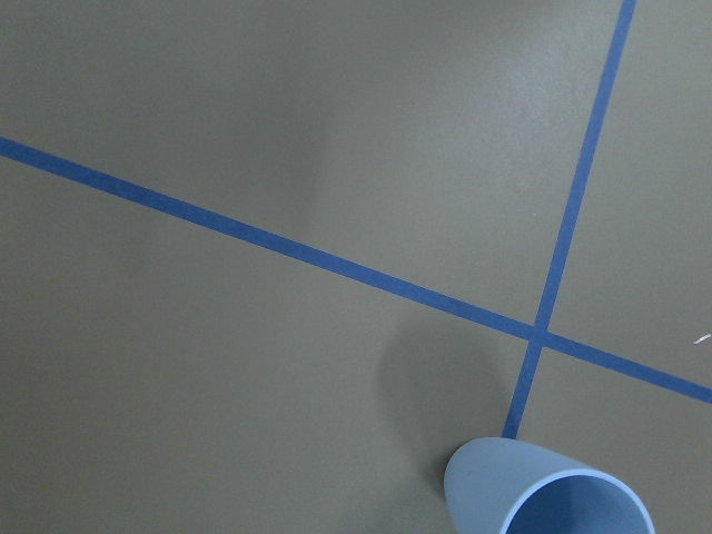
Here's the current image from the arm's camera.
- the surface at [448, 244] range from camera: 33.1 cm
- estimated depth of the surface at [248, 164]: 31.3 cm
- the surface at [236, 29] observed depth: 31.6 cm
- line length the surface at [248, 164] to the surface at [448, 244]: 13.4 cm
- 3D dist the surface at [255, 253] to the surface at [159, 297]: 6.0 cm
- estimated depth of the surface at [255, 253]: 31.1 cm
